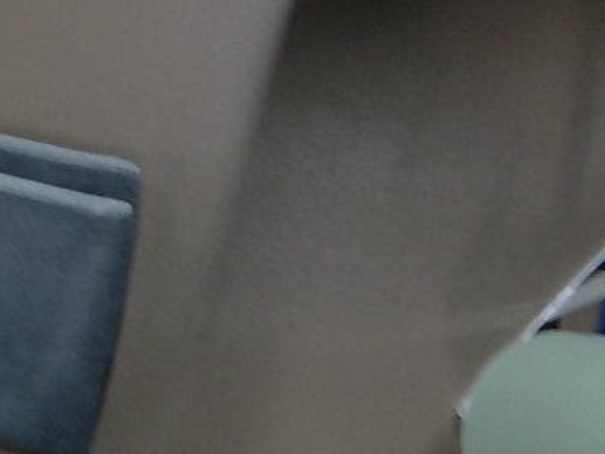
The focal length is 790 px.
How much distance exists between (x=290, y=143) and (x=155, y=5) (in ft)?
0.313

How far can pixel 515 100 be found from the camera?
394mm

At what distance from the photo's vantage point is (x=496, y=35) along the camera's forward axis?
0.402 meters

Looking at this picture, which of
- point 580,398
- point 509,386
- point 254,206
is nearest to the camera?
point 580,398

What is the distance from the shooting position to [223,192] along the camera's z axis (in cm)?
37.4

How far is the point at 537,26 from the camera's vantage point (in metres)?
0.405

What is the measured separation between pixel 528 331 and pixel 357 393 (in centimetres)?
8.4

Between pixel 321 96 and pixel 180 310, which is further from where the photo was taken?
pixel 321 96

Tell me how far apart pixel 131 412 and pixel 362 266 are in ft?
0.407

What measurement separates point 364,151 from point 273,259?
6.9 cm

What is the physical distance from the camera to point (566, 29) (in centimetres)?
40.5

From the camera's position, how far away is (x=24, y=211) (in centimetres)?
35.5

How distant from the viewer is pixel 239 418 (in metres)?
0.347

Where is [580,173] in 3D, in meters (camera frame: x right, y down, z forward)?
(0.134, -0.025, 0.386)

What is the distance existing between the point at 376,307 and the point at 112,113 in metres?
0.154

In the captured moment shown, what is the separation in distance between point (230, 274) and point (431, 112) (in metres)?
0.126

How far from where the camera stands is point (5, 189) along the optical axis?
35.8cm

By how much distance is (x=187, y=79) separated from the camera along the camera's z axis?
1.271 ft

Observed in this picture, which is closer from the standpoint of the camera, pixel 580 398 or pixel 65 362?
pixel 580 398

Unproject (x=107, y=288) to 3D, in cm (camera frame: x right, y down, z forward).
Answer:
(-8.5, 2.7, 34.5)

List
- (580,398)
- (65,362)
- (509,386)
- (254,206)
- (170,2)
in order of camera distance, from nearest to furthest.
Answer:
(580,398) → (509,386) → (65,362) → (254,206) → (170,2)

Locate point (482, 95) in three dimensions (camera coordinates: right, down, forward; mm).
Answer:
(88, -64, 394)

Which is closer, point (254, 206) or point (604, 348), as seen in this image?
point (604, 348)
